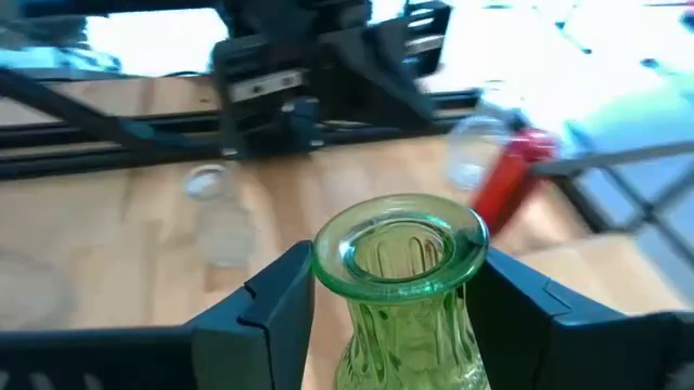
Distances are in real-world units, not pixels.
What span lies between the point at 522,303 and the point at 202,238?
36.4 centimetres

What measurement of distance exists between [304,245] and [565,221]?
44.2 cm

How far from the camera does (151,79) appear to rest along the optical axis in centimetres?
53.5

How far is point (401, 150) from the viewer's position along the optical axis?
49.7cm

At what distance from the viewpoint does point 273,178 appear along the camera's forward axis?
44.0 centimetres

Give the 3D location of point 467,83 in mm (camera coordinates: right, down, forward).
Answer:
(198, -194, 611)

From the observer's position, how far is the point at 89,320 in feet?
1.028

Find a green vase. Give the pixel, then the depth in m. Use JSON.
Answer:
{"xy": [401, 293], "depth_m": 0.081}

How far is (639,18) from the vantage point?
311.9 centimetres

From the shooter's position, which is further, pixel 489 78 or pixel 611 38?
pixel 611 38

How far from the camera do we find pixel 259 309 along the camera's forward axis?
64mm

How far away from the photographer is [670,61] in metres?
2.672

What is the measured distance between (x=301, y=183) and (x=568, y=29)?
3.302 m

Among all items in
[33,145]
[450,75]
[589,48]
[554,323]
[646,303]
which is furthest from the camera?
[589,48]

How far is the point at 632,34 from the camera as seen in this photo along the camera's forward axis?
9.573 feet

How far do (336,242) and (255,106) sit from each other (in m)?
0.166

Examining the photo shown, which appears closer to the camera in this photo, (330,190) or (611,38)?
(330,190)

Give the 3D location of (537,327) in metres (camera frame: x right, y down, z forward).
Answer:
(0.035, 0.025, 0.066)
